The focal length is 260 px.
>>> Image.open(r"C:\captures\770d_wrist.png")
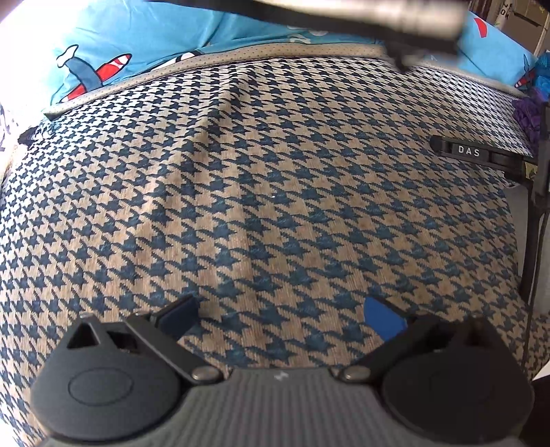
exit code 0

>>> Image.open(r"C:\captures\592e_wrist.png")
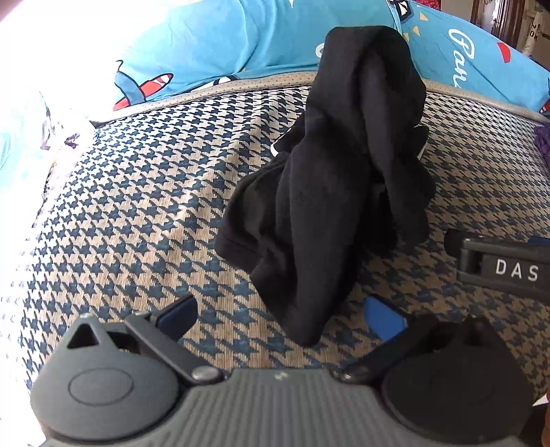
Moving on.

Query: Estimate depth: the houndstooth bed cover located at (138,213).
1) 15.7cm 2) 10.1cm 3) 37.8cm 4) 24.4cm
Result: 4
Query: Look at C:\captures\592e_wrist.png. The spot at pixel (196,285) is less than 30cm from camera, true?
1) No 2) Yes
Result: 2
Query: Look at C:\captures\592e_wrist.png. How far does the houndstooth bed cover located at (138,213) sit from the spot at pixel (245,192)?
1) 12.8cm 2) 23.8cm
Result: 1
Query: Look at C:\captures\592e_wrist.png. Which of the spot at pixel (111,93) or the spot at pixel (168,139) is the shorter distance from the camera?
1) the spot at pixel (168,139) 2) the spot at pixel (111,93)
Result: 1
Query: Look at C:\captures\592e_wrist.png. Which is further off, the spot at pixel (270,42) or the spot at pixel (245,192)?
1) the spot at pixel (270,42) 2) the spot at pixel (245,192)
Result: 1
